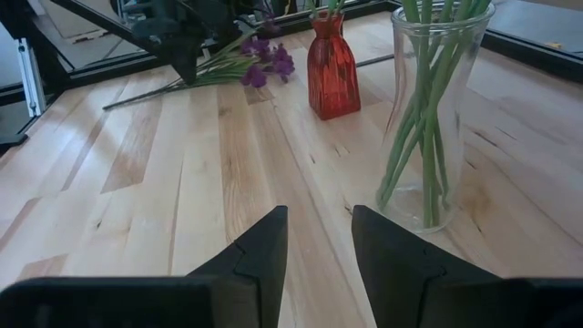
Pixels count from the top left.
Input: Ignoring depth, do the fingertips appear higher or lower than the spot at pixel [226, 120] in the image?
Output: lower
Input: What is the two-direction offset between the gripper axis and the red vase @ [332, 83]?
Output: right: 1.4 in / up: 1.0 in
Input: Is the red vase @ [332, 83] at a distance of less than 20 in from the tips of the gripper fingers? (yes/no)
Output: yes
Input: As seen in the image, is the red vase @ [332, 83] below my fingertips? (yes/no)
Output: no
